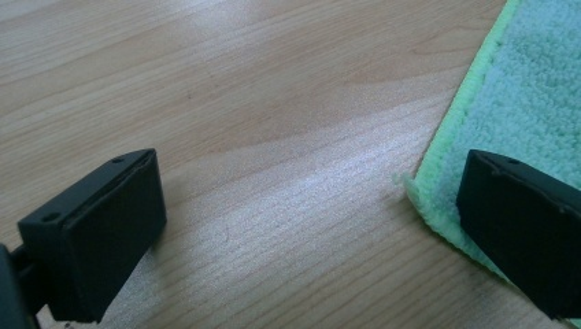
In this picture, how far from the camera is the point at (289, 71)?
A: 0.200 m B: 0.337 m C: 0.119 m
C
What's the distance from my viewpoint to the point at (191, 314)?
A: 0.615 m B: 0.318 m C: 0.164 m D: 0.085 m
D
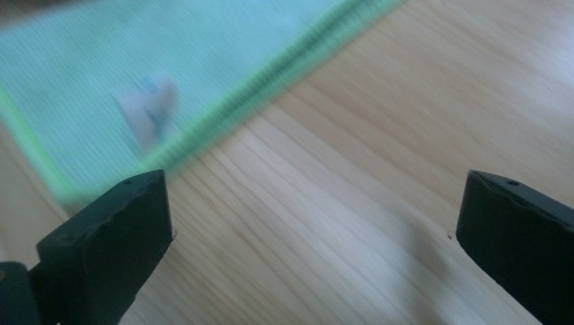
In this picture, how far from the camera is the point at (182, 64)?
A: 0.412 m B: 0.154 m C: 0.252 m
B
What's the distance from my viewpoint to the point at (64, 146)?
A: 0.137 m B: 0.075 m
A
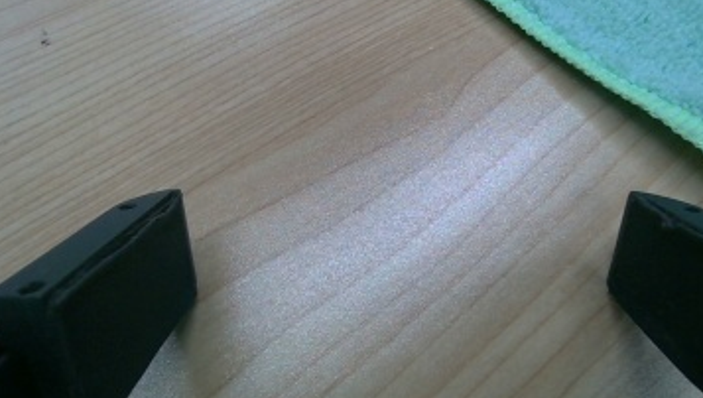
In this picture, how far from the camera is the point at (639, 101)?
A: 0.065 m B: 0.112 m
B
What's the distance from my viewpoint to the point at (658, 385)?
A: 0.011 m B: 0.022 m C: 0.043 m D: 0.085 m
D
